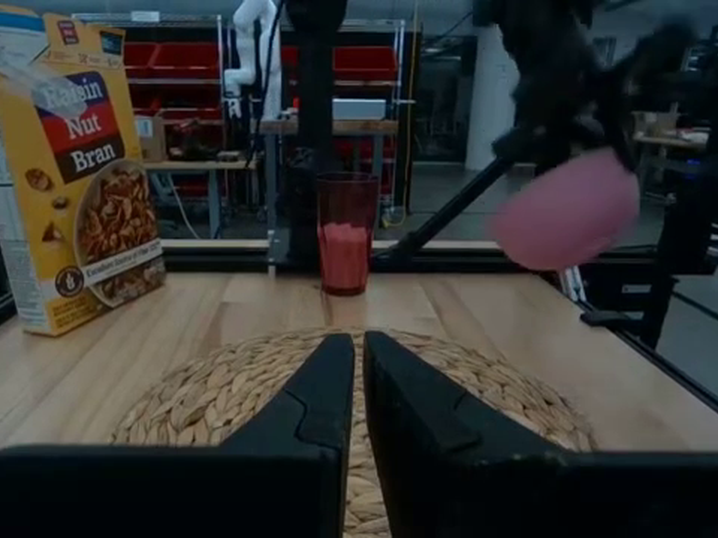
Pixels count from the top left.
| distance from the translucent pink cup located at (346, 235) to the spot at (307, 432) (inches) | 23.1 |
| distance camera to the translucent pink cup located at (346, 235) (inches) | 25.4 |
| the spot at (94, 440) depth (inches) | 14.1 |
